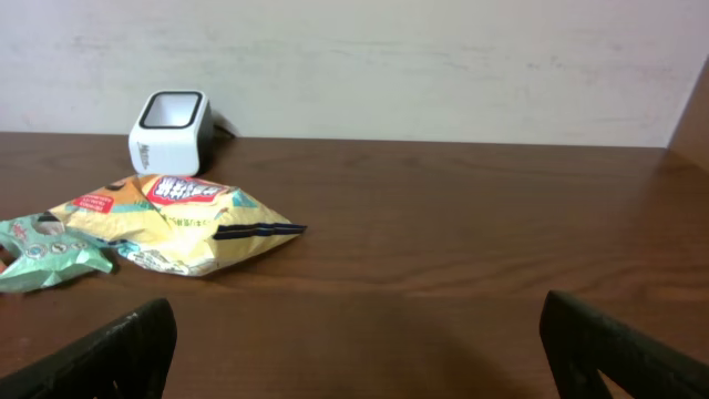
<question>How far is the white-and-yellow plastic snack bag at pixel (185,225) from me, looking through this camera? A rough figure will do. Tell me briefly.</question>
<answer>Maybe 33 centimeters.</answer>
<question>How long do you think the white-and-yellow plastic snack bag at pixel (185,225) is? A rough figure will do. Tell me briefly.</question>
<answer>Probably 22 centimeters.</answer>
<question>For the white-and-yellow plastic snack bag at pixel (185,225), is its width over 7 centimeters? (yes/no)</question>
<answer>Yes</answer>
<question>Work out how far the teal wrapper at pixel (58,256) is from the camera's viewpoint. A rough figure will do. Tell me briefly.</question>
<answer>It's about 31 centimeters away.</answer>
